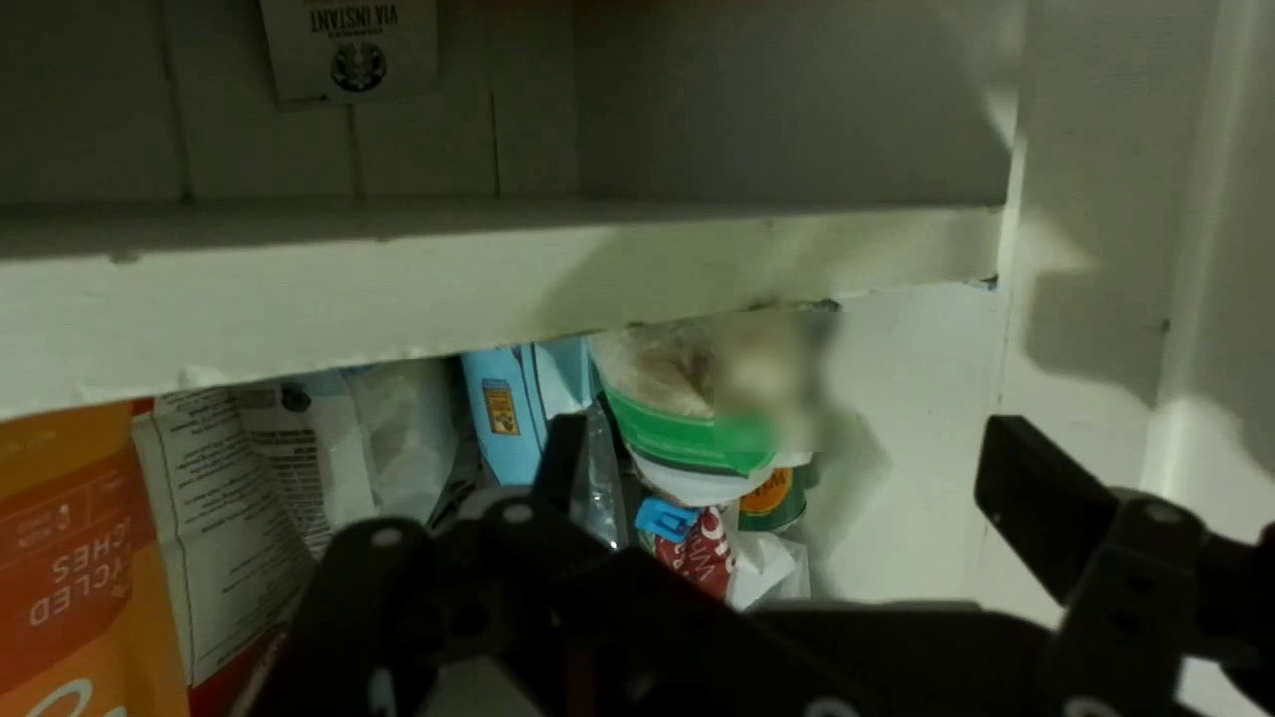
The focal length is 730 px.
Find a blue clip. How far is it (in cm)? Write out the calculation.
Pixel: (666, 519)
Endpoints: (638, 509), (691, 527)
Size in the image = √((691 - 638)² + (527 - 509)²) = 56 px
Physical size ≈ 1.7 cm
Distance = focal length × physical size / size in the image = 730 × 1.7 / 56 = 22.2 cm
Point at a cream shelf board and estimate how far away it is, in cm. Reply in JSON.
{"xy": [478, 274], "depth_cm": 13.2}
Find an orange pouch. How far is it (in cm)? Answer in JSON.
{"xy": [81, 578], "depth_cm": 15.7}
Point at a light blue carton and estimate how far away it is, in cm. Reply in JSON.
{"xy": [508, 398], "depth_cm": 23.8}
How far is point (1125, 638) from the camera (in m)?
0.08
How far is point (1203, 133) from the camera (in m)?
0.16
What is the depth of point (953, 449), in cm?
26.3
